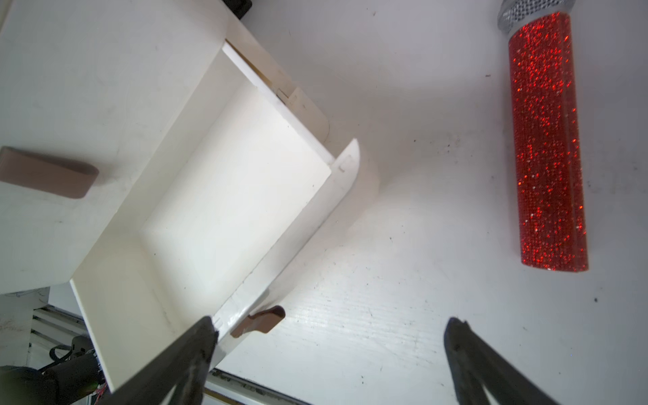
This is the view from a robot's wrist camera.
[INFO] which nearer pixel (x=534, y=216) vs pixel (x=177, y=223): pixel (x=534, y=216)
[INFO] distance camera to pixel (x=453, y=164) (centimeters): 23.1
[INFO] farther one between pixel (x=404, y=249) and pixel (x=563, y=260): pixel (x=404, y=249)
